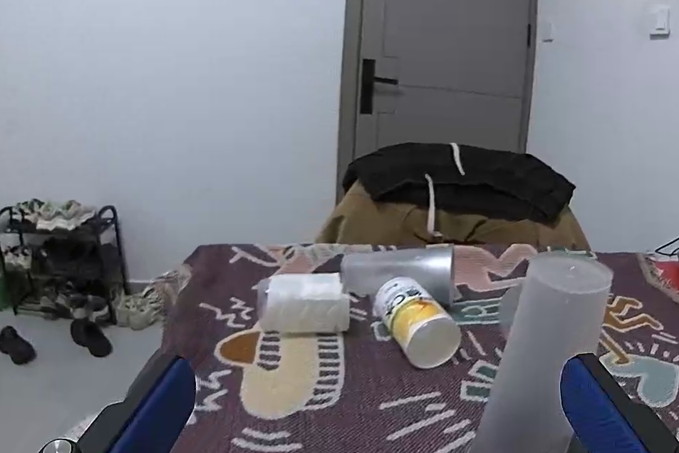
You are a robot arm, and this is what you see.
**A vertical partition drawn in the image halfway between the wrapped tissue pack and the frosted cup splits the picture in two. Which part holds the wrapped tissue pack: left or right?**
left

**To touch the frosted cup, would the camera have to travel farther than the wrapped tissue pack is from it?**
no

**If a fog effect that thickens with distance were added to this image, which of the wrapped tissue pack or the frosted cup would stay more clearly visible?**
the frosted cup

**Which half of the photo, right or left, would you crop off to keep the frosted cup?**
left

